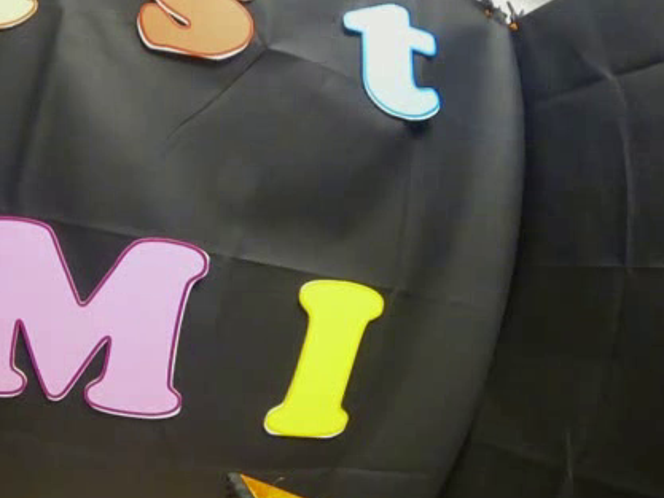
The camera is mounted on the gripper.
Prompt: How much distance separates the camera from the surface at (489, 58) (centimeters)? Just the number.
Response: 114.5

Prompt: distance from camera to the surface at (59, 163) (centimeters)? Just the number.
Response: 71.6

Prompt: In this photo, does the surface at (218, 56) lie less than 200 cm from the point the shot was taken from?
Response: yes

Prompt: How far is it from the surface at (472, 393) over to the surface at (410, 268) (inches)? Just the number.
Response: 13.6

